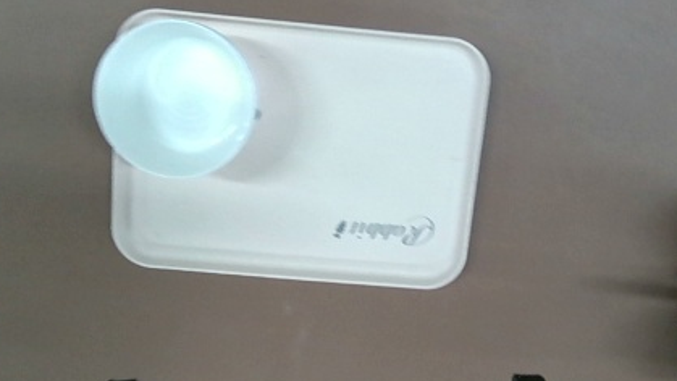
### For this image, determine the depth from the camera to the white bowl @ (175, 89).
approximately 19.8 in

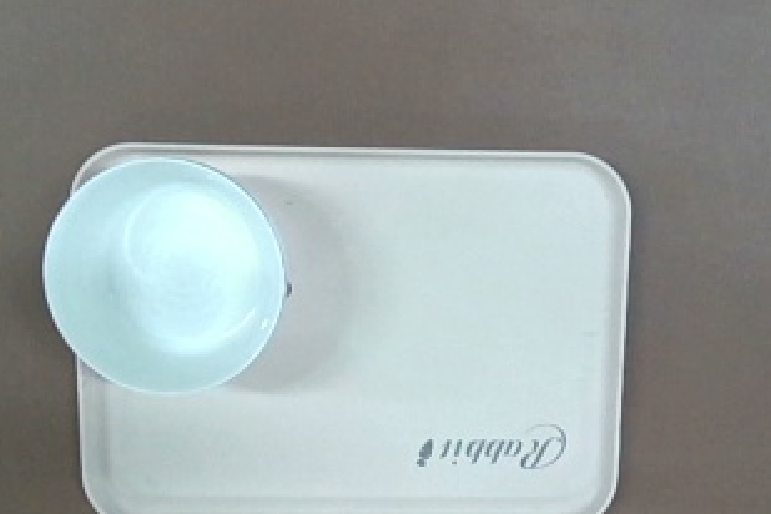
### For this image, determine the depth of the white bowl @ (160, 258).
approximately 20.4 in

